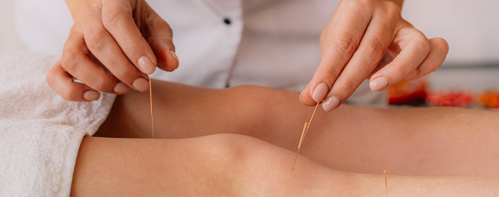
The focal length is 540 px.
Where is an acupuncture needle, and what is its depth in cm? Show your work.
Location: (305, 133)
Edges: (292, 169), (317, 102)
Size in the image = √((317 − 292)² + (169 − 102)²) = 72 px
True size ≈ 5.0 cm
Depth = focal length × true size / size in the image = 540 × 5.0 / 72 = 37.5 cm
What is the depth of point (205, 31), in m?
0.484
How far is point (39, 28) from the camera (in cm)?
56.2
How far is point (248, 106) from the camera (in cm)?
38.9
